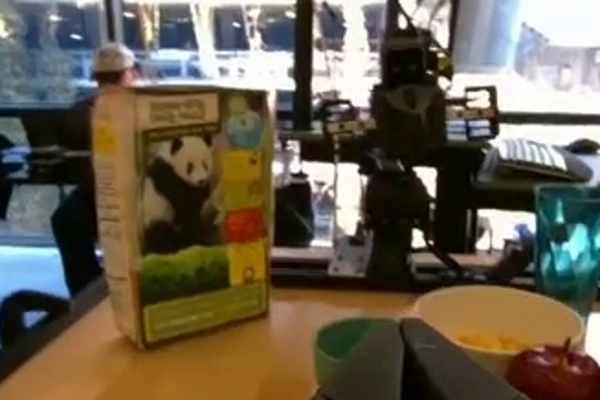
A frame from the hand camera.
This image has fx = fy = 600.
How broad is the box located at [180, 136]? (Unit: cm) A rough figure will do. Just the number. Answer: 19
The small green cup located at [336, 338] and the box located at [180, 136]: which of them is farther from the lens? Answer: box
